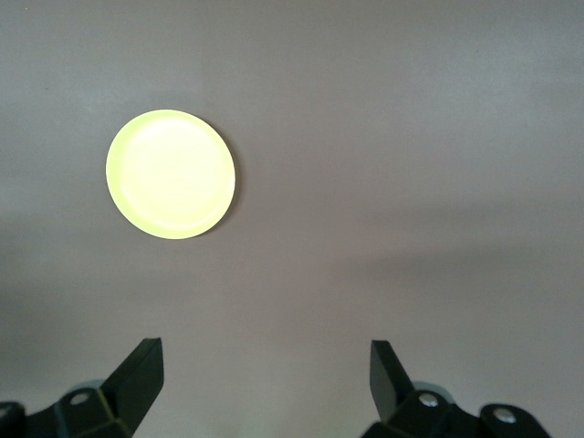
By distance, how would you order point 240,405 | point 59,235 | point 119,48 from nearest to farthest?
point 119,48 → point 59,235 → point 240,405

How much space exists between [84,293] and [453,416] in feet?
1.974

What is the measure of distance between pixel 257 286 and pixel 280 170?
0.185m

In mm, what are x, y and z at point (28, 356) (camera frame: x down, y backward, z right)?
(227, -584, -444)

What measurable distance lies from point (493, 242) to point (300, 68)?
15.39 inches

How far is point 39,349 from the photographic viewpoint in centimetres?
58.2

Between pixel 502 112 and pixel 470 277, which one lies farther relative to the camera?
pixel 470 277

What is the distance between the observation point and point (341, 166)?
1.709ft

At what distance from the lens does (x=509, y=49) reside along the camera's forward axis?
0.488 meters

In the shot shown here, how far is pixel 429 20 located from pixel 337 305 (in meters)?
0.435

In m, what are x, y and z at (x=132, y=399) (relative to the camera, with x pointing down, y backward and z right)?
(0.062, -0.121, -0.056)

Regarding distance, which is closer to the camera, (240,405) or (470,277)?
(470,277)

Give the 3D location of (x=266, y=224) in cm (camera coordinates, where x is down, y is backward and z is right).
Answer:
(0.5, -53.9, -4.2)

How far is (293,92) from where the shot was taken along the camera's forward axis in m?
0.499

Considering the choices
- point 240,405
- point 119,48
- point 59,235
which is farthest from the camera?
point 240,405

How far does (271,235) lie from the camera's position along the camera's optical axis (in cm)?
54.2

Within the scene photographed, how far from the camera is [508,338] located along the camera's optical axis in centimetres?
57.7

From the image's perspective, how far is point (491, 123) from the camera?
0.508 meters

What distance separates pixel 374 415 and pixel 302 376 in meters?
0.147

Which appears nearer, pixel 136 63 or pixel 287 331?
pixel 136 63

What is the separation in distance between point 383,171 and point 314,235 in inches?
5.57

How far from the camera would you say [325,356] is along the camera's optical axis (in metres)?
0.584

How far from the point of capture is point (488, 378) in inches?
23.31
